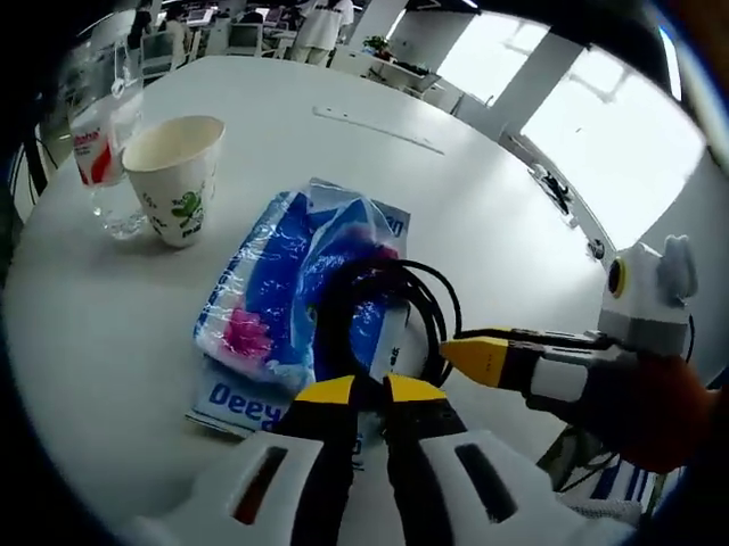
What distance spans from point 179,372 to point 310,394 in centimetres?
9.4

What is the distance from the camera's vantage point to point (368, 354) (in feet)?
0.501

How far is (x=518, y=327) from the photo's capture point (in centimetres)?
25.4

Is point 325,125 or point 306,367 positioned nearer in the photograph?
point 306,367

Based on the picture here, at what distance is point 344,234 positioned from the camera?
0.539ft

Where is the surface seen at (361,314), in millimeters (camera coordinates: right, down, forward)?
(-7, 30, 164)

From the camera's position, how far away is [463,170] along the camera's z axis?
0.470 metres

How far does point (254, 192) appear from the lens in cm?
19.9

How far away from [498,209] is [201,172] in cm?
49.0

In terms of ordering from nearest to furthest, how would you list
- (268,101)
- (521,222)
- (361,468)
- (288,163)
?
(361,468) → (288,163) → (268,101) → (521,222)

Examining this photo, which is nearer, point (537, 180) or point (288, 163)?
point (288, 163)

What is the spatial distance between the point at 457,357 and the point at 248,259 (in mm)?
145

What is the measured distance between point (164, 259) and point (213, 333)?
0.084 metres

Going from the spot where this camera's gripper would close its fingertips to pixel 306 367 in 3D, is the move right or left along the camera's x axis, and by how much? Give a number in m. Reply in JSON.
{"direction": "left", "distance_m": 0.027}

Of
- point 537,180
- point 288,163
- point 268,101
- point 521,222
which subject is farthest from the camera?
point 537,180

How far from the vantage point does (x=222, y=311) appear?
0.381 ft

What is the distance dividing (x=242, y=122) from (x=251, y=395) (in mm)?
342

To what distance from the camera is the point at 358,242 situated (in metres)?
0.174

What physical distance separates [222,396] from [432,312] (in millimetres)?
156

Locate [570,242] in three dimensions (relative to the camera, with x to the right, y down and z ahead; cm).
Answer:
(77.7, -11.1, 69.6)

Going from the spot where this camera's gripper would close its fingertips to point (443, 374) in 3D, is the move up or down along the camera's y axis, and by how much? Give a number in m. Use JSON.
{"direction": "down", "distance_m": 0.026}

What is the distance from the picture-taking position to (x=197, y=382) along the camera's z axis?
104 mm

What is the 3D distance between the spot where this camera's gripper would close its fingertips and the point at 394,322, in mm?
56

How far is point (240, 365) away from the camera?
0.101m

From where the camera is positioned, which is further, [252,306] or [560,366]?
[252,306]

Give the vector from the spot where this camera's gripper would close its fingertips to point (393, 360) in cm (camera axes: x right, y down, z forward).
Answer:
(1.8, 1.1, 3.4)

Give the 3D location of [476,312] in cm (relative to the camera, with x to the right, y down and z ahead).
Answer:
(11.1, 4.3, 23.3)
